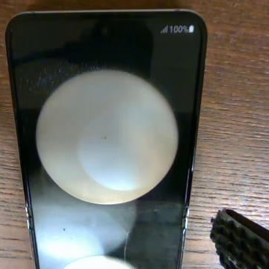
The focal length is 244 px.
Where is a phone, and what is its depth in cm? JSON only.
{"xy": [107, 142], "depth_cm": 9.5}
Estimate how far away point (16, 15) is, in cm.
9.0
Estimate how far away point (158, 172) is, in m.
0.10
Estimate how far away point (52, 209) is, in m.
0.11
